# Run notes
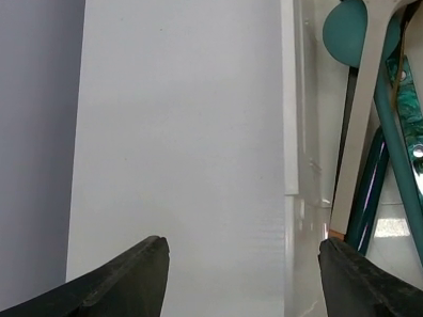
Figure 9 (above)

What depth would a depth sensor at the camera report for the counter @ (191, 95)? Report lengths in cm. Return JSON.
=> {"answer_cm": 31.4}
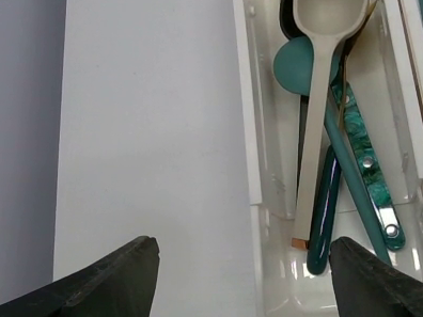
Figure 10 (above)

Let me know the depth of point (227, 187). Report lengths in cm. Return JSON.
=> {"answer_cm": 30.6}
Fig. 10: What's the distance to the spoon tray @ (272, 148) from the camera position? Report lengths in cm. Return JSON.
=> {"answer_cm": 27.2}
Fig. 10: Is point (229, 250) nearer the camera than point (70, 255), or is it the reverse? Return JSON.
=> {"answer": "point (229, 250)"}
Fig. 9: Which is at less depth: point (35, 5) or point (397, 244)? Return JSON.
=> {"answer": "point (397, 244)"}
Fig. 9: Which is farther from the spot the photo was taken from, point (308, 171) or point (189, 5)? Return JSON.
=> {"answer": "point (189, 5)"}
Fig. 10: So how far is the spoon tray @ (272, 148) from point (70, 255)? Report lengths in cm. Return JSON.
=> {"answer_cm": 18.8}
